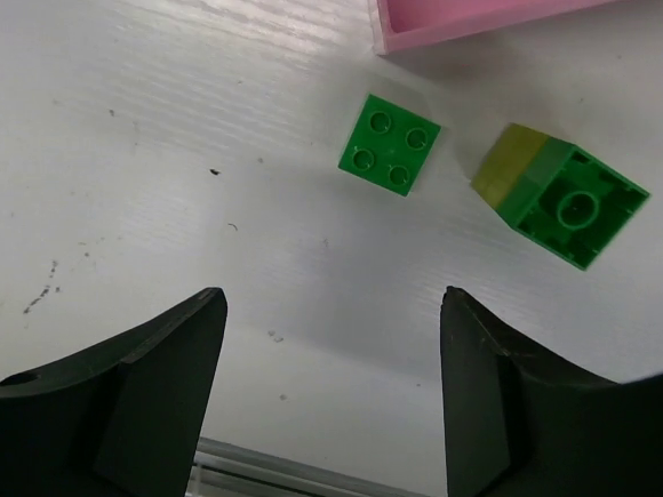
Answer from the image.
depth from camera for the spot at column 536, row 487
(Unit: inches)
2.8 in
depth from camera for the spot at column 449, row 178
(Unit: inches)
8.0 in
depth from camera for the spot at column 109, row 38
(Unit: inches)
7.3 in
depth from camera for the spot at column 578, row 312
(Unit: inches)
8.9 in
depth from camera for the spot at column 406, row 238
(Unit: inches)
8.4 in
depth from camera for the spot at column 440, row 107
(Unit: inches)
7.6 in
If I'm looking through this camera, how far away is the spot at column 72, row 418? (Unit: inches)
2.7 in
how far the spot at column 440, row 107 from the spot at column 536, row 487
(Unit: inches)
6.2 in
